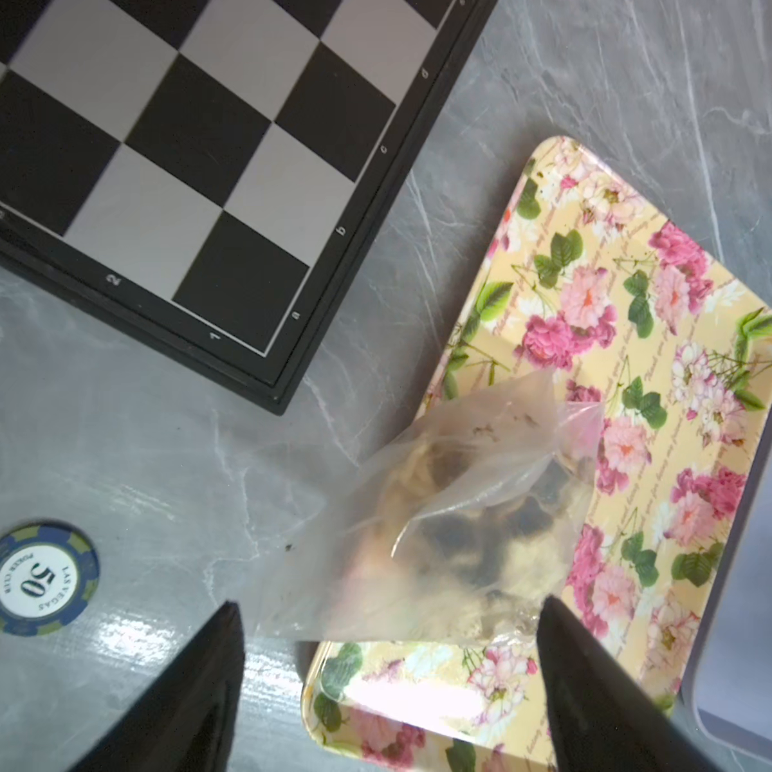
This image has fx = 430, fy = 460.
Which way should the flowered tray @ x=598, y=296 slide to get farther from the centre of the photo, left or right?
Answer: Right.
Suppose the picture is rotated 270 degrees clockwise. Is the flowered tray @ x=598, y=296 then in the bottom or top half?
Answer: Top.
